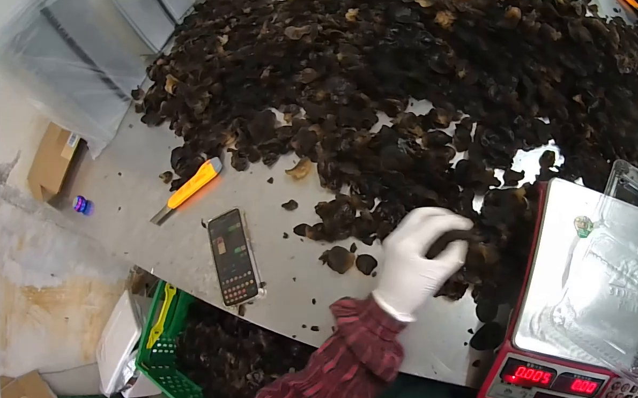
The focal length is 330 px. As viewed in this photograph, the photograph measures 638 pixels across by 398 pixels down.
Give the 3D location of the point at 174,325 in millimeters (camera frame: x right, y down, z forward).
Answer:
(-487, 390, 940)

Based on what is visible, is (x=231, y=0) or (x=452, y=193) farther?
(x=231, y=0)

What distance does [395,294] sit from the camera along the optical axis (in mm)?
316

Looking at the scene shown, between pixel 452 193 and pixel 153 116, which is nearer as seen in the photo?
pixel 452 193

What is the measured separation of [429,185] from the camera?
47.8 centimetres

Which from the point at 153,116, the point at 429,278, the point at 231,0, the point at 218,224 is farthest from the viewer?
the point at 231,0

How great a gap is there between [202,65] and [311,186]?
0.43 m

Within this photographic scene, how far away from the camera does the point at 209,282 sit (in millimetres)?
561

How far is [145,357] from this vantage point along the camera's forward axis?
2.753ft

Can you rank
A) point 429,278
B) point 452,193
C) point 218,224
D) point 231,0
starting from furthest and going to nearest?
point 231,0 → point 218,224 → point 452,193 → point 429,278

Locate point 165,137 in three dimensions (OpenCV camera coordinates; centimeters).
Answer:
(-39.6, -15.6, 76.3)

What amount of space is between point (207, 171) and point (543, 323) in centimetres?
62.6

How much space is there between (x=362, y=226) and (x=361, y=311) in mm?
183

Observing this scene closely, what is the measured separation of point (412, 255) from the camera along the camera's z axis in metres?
0.32

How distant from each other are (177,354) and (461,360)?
92.5cm

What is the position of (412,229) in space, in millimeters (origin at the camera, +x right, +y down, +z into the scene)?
(95, 31, 326)

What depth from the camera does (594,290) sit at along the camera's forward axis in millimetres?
273

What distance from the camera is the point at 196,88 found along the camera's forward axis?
0.64 m

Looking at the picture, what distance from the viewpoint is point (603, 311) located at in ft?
0.85

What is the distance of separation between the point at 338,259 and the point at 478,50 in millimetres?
426

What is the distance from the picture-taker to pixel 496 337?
1.210 feet

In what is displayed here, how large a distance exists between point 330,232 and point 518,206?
11.52 inches
